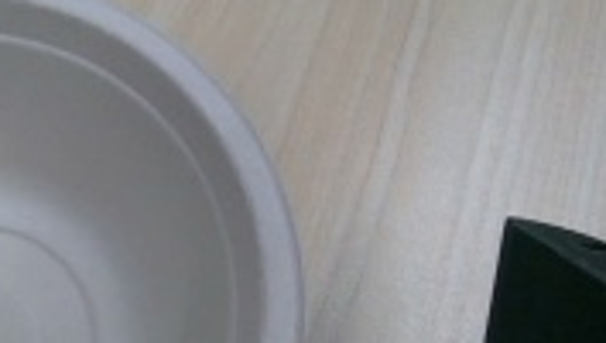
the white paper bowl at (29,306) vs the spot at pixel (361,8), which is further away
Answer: The spot at pixel (361,8)
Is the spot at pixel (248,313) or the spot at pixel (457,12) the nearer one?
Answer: The spot at pixel (248,313)
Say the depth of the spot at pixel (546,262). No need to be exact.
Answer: About 9 centimeters
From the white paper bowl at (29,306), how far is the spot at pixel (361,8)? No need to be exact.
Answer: About 12 centimeters
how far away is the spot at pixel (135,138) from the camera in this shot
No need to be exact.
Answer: About 14 centimeters
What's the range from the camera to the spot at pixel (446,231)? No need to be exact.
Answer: About 18 centimeters
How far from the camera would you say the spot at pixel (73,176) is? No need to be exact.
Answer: About 16 centimeters
